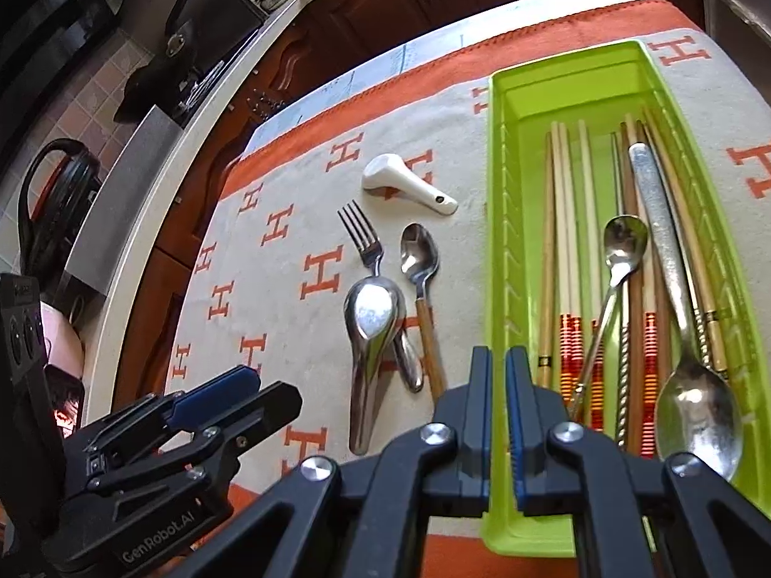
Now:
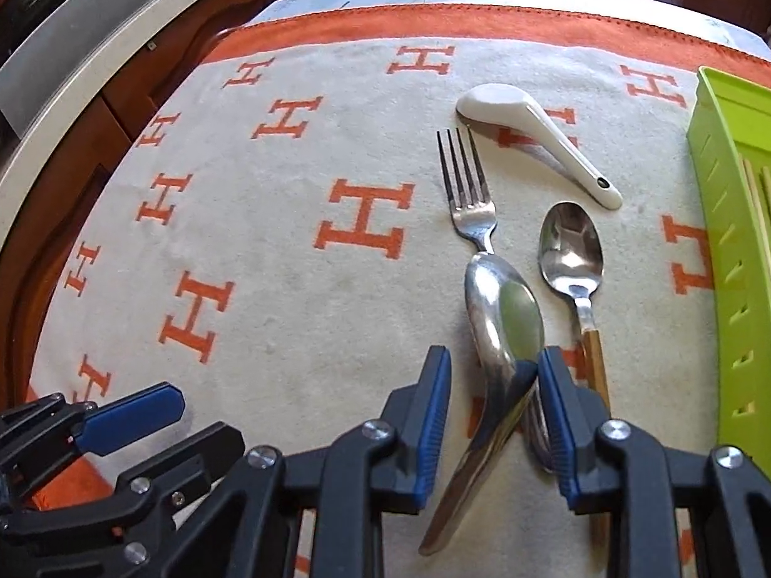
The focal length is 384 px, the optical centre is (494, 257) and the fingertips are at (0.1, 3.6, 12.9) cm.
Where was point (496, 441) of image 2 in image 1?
[367, 376]
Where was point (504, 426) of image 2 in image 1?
[368, 368]
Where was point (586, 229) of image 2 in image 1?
[419, 236]
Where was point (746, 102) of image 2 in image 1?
[541, 78]
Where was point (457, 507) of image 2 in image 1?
[360, 419]
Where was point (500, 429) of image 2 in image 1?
[366, 369]
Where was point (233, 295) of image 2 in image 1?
[267, 340]
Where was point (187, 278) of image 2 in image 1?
[244, 340]
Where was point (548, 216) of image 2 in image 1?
[402, 237]
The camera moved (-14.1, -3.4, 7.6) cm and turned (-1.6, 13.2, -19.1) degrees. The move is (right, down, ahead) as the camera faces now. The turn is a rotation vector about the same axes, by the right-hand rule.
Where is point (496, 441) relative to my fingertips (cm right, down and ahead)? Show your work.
Match in image 1: (367, 376)
Lens distortion: too large to triangulate
Depth ~ 11.6 cm
Right of the camera ~ 0.1 cm
Down from the camera ~ 6.1 cm
Offset = (right, down, depth) - fingertips = (0.1, 6.1, 11.6) - (0.1, 3.6, 12.9) = (0.0, 2.5, -1.3) cm
Between the fingers? no
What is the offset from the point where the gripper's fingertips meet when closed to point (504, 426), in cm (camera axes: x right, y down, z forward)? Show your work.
Match in image 1: (368, 368)
Lens distortion: too large to triangulate
Depth ~ 11.6 cm
Right of the camera ~ 0.3 cm
Down from the camera ~ 5.5 cm
Offset = (right, down, depth) - fingertips = (0.3, 5.5, 11.6) - (0.1, 3.6, 12.9) = (0.2, 1.9, -1.3) cm
Between the fingers? maybe
